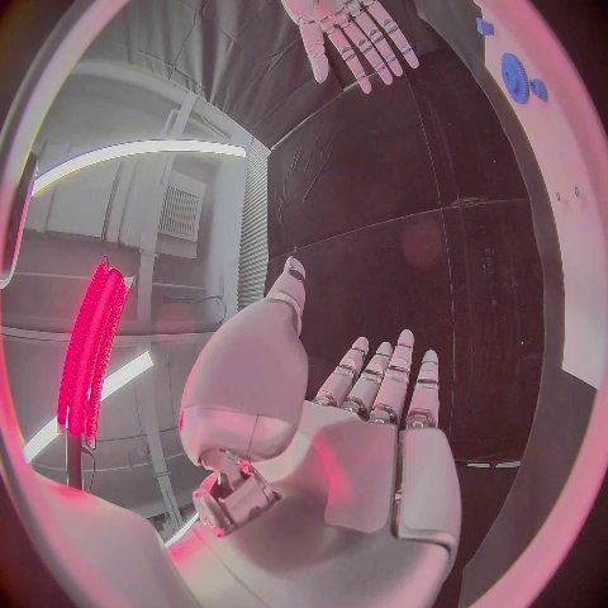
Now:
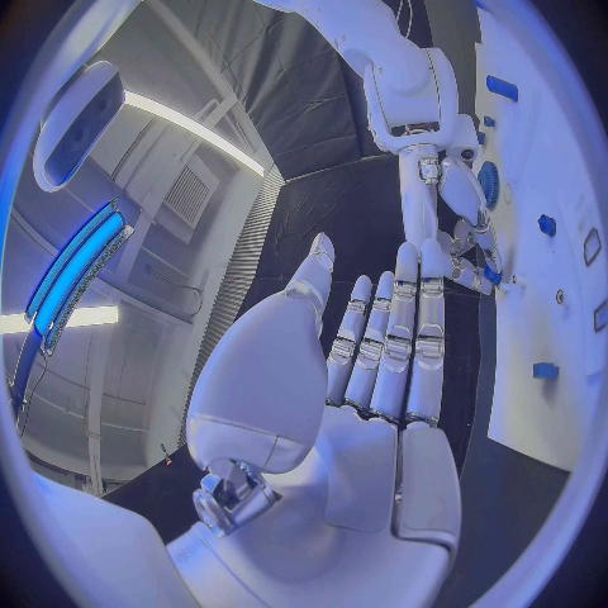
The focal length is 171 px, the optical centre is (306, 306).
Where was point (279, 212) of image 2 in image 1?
[273, 183]
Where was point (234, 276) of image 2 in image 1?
[249, 268]
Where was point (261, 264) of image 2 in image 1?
[271, 244]
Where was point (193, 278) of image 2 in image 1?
[210, 287]
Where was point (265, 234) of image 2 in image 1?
[266, 213]
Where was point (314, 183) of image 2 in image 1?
[301, 136]
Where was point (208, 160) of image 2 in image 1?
[187, 169]
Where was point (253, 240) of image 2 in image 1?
[256, 223]
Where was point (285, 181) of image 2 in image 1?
[270, 150]
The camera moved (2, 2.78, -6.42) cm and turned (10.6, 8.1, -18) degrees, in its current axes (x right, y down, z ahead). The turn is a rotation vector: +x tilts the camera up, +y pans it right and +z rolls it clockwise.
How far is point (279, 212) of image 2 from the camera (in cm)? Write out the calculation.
Match in image 1: (273, 183)
Lens distortion: too large to triangulate
Depth ~ 129.8 cm
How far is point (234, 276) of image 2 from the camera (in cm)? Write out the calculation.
Match in image 1: (249, 268)
Lens distortion: too large to triangulate
Depth ~ 135.4 cm
